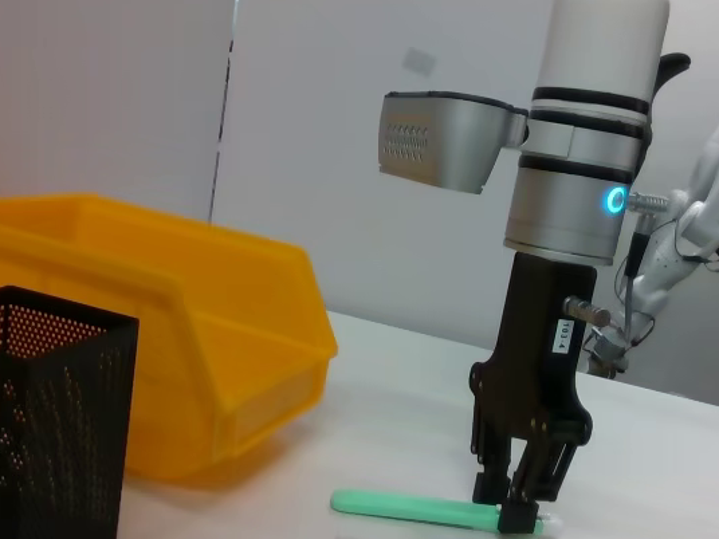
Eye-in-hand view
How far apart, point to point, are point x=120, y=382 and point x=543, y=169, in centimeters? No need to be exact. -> ~22 centimeters
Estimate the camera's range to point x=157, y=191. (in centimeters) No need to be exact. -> ~77 centimeters
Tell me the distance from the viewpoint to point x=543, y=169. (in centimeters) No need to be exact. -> ~39 centimeters
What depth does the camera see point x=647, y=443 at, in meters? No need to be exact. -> ~0.63 meters
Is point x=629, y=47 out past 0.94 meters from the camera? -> no
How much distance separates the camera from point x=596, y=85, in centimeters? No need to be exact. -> ~38 centimeters
